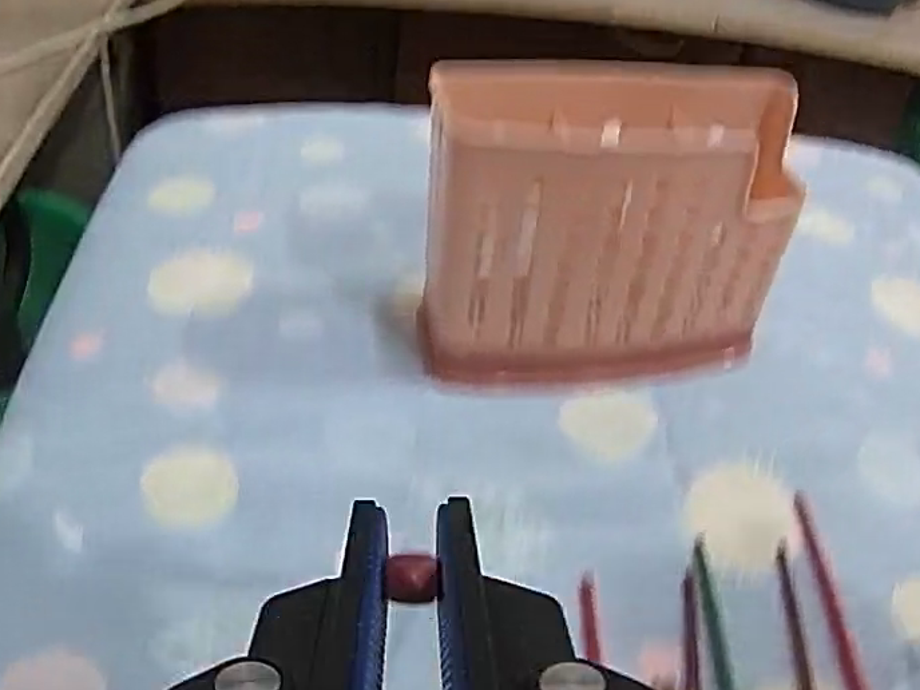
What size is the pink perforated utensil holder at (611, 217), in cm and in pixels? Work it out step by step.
Actual size ≈ 15.9 cm
Edge pixels: (608, 380), (617, 68)
Size in pixels = √((617 − 608)² + (380 − 68)²) = 312 px
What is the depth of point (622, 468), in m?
0.379
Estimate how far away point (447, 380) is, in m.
0.418
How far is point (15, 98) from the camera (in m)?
0.493
